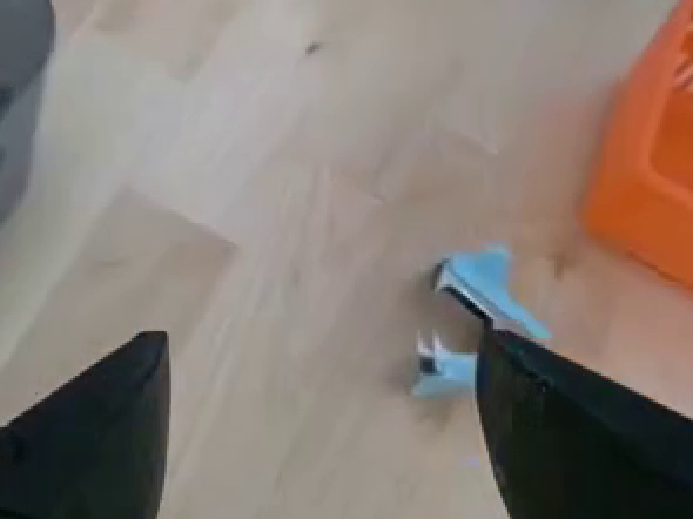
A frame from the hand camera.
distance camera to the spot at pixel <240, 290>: 0.262 m
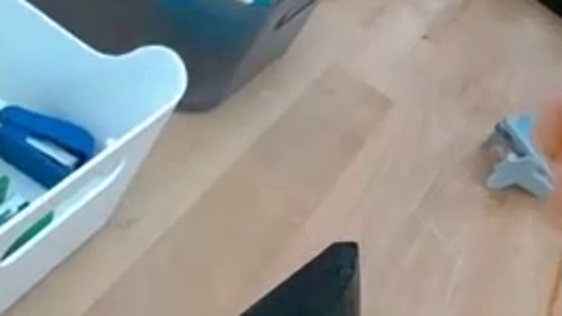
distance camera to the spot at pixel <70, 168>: 0.306 m
